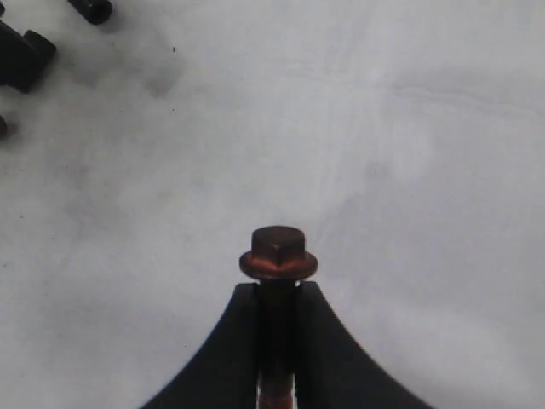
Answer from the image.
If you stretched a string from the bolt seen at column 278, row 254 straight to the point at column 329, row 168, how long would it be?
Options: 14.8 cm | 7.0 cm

14.8 cm

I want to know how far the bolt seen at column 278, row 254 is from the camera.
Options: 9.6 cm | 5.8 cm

9.6 cm

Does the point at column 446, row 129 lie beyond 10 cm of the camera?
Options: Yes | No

Yes

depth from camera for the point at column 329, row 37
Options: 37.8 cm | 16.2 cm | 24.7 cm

24.7 cm

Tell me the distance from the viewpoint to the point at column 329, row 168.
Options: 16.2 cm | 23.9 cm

23.9 cm

